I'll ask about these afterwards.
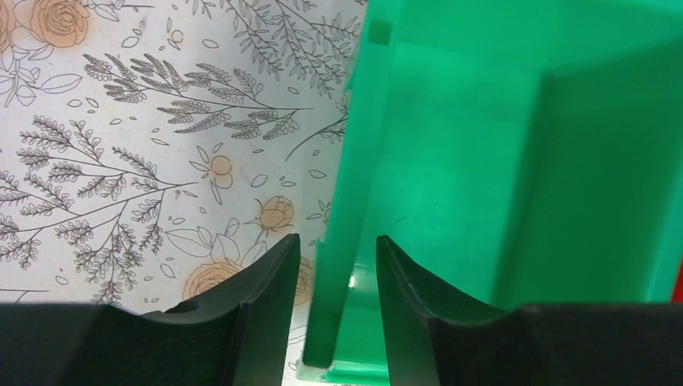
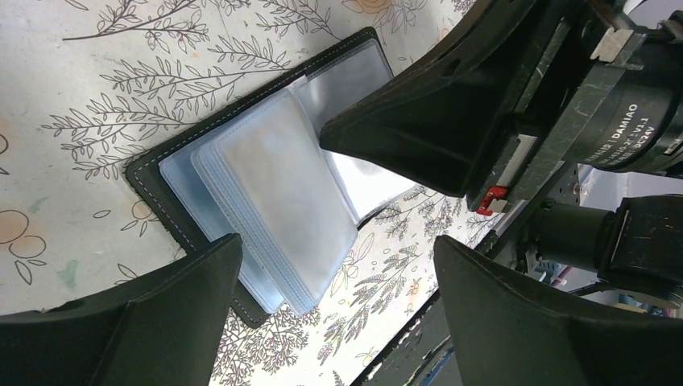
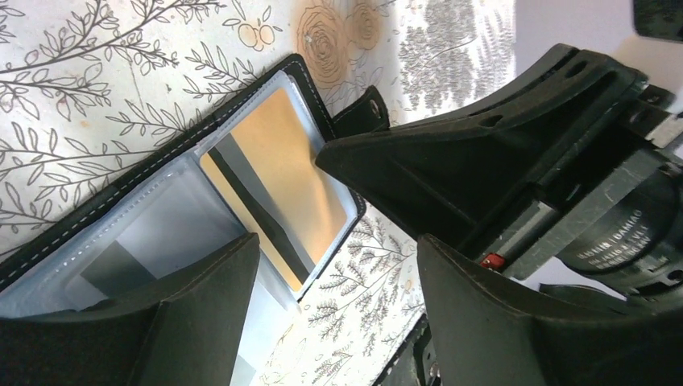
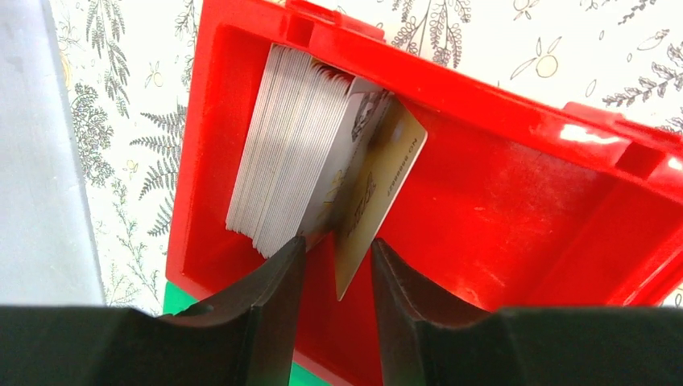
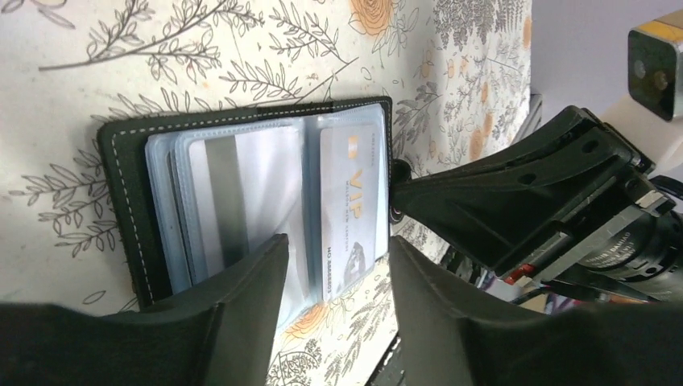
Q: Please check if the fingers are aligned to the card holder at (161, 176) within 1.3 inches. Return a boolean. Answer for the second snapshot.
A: False
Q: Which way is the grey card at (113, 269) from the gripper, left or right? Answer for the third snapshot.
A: Left
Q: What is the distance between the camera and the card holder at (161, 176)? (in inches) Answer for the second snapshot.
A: Around 6 inches
